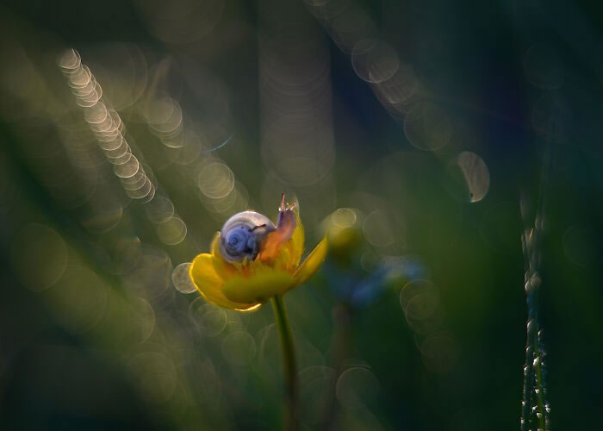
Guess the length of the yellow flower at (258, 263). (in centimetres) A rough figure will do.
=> ~2 centimeters
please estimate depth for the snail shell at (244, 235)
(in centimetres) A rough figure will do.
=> ~16 centimeters
